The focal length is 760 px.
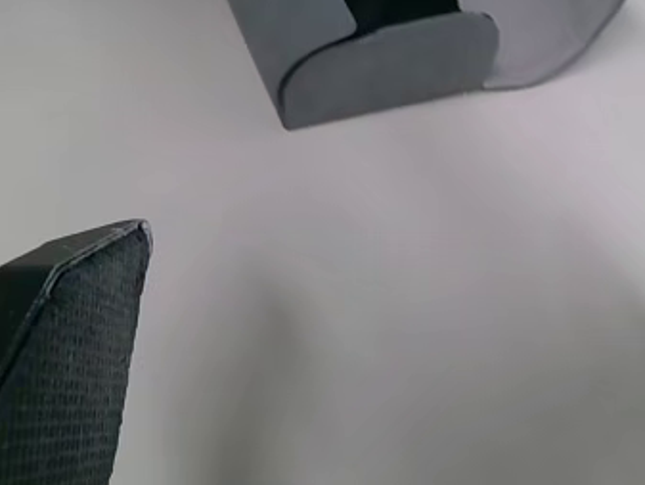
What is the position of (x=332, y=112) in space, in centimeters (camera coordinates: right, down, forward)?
(0.3, -3.2, 18.4)

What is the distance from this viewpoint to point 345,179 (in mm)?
177

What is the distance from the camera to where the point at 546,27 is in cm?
21.6

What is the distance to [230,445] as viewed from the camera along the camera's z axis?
0.450ft

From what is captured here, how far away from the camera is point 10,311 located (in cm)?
6.9

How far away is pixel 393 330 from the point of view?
0.15 metres

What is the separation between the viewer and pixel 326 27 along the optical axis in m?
0.17

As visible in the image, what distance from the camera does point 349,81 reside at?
0.18 m

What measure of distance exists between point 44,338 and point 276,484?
76 millimetres

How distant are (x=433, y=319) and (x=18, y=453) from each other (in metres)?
0.10

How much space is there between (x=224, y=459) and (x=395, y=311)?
46mm

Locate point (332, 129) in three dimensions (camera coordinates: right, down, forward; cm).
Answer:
(0.3, -2.8, 18.5)

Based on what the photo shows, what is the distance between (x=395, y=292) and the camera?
160 millimetres

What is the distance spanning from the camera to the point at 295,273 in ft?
0.52

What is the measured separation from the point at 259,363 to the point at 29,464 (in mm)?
81

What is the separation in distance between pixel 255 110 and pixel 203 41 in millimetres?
26

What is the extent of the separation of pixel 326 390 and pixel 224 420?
20 millimetres

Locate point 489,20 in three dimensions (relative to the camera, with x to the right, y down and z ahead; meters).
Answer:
(0.042, -0.055, 0.185)
